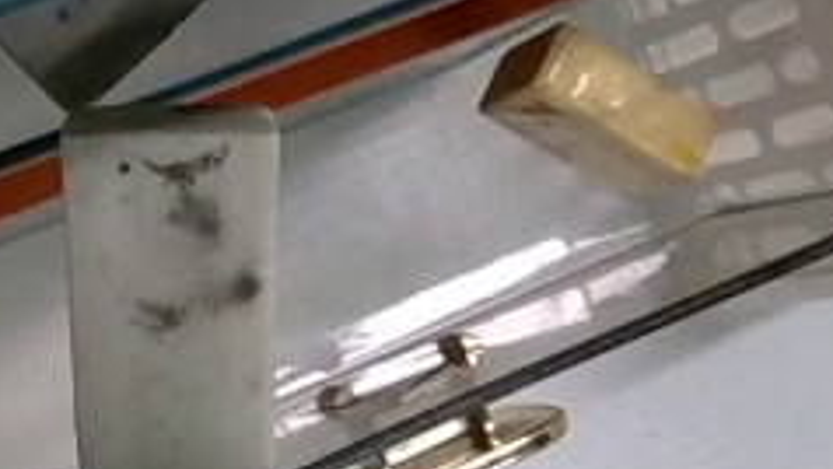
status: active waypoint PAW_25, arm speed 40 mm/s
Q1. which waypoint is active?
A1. PAW_25

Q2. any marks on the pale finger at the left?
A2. Yes, it has dark smudges and scuffs on its face.

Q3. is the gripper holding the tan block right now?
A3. No, the block is sitting away from the visible finger.

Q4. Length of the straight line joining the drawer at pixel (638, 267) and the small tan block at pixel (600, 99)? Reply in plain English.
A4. They're about 13.3 cm apart.

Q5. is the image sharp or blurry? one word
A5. Blurry

